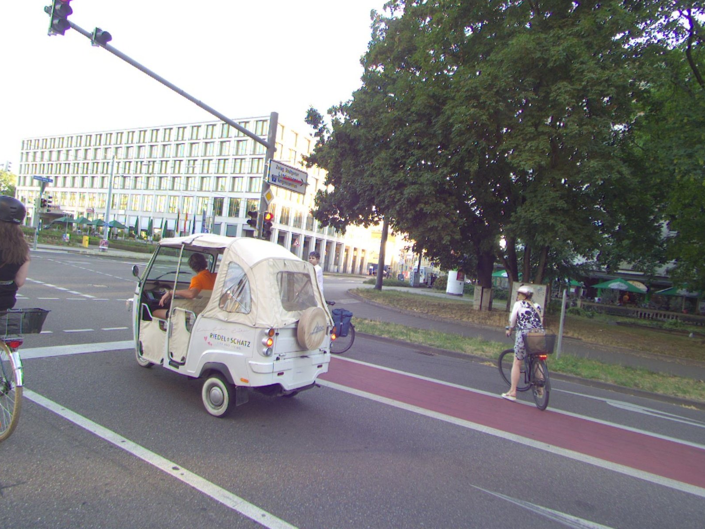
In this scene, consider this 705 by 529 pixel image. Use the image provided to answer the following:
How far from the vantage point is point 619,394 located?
847 centimetres

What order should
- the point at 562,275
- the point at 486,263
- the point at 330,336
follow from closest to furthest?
the point at 330,336
the point at 486,263
the point at 562,275

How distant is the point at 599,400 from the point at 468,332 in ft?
22.5

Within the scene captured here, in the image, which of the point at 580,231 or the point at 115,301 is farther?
the point at 580,231

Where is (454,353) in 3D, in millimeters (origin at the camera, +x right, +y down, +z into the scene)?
(2385, 2012, 10305)

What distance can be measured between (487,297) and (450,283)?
58.6 feet

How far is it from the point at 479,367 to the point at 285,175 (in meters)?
8.84

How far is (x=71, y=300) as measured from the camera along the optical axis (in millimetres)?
10859

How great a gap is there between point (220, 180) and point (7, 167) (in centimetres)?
4424

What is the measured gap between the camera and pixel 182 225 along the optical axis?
76.7 m

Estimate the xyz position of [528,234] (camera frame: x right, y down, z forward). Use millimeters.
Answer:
(6389, -1042, 16241)

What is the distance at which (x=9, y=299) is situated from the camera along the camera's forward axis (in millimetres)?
3172

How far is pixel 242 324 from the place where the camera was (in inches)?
159

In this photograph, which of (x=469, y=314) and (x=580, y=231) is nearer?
(x=580, y=231)

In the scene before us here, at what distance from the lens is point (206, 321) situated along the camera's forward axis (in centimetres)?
426

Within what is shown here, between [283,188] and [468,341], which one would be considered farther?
[283,188]

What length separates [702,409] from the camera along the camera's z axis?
8108 millimetres

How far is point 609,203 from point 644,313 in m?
24.9

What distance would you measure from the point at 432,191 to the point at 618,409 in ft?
26.8

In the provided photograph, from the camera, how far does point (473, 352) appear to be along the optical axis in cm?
1047

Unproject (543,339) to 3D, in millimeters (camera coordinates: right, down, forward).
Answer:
(2702, 1022, 6307)

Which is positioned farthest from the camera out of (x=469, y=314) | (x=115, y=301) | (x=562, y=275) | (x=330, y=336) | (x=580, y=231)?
(x=562, y=275)

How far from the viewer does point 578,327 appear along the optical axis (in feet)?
54.7
